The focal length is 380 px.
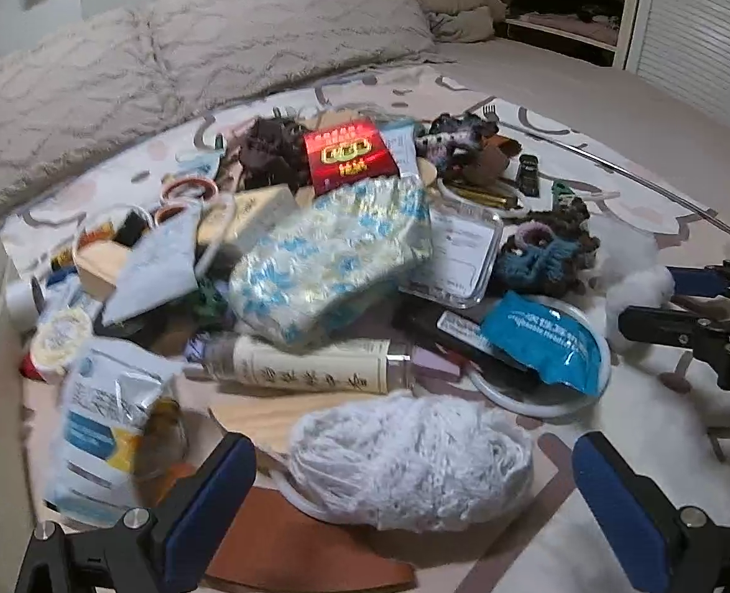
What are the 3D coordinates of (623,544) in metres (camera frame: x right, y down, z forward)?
(0.059, 0.057, 0.059)

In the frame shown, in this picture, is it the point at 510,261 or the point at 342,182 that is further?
the point at 342,182

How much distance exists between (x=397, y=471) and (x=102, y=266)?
25.0 cm

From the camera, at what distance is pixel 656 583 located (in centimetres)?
4.3

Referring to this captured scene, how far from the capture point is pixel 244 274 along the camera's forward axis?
0.187 meters

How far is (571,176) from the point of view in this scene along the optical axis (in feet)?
1.095

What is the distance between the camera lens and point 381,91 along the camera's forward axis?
1.760 ft

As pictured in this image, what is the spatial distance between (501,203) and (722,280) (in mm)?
175

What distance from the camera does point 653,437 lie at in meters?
0.139

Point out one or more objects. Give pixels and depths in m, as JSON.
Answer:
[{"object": "white pouf", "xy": [633, 274], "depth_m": 0.184}]

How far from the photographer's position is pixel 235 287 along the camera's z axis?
0.184 metres

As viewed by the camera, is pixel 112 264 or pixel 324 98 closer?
pixel 112 264

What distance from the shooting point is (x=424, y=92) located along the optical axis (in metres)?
0.542

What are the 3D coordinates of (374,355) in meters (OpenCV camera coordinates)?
(0.004, 0.025, 0.163)

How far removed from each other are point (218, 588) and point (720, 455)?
25.2 cm

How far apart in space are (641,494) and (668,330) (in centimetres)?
11.5

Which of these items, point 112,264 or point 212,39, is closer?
point 112,264

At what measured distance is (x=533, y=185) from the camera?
315 millimetres
